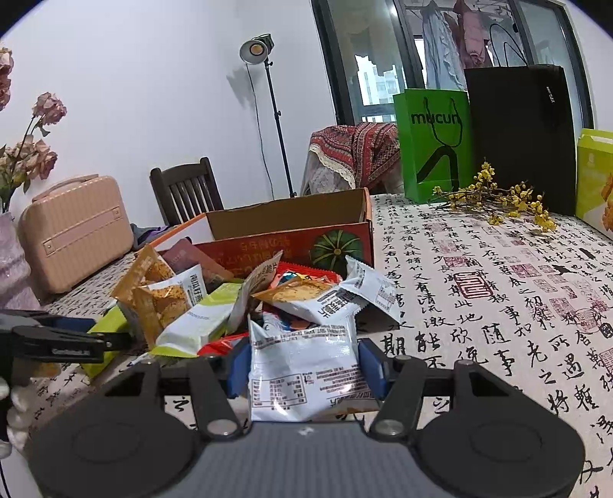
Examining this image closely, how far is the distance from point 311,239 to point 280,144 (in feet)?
5.681

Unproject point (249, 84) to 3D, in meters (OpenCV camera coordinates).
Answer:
(-0.422, -1.396, 1.699)

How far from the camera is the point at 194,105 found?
1211 millimetres

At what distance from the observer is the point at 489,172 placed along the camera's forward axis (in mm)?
385

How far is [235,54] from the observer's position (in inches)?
60.87

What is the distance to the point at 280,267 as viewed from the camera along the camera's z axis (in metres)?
0.300

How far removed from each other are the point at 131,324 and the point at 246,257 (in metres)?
0.152

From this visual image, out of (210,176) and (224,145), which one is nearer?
(210,176)

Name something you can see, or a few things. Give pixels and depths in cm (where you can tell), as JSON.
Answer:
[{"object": "white snack packet", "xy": [302, 367], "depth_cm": 12.0}, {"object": "lime box", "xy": [595, 179]}]

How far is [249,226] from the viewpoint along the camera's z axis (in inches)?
21.77

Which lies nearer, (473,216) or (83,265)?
(473,216)

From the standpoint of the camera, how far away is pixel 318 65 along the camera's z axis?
1.630 m

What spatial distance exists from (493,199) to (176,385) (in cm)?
58.0

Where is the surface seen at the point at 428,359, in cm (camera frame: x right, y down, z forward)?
(9.1, 6.2, 19.4)

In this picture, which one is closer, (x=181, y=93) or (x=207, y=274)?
(x=207, y=274)

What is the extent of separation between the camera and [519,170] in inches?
17.90

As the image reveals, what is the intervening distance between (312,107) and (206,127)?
0.808 meters

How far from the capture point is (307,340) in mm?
127
